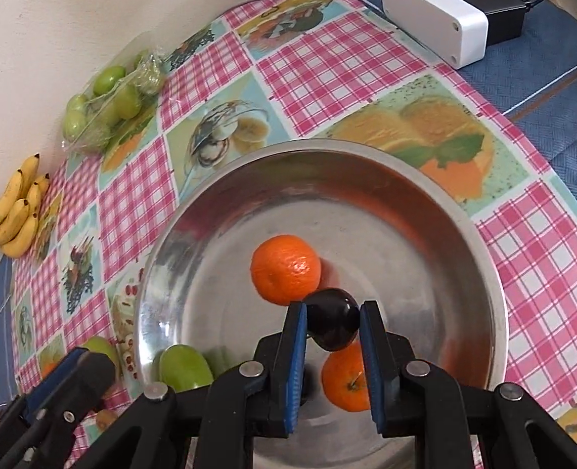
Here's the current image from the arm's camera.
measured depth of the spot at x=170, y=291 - 21.7 centimetres
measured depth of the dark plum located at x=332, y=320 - 11.9 centimetres
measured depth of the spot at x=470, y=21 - 15.0 centimetres
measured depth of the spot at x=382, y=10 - 24.3 centimetres
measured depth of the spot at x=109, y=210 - 31.5 centimetres
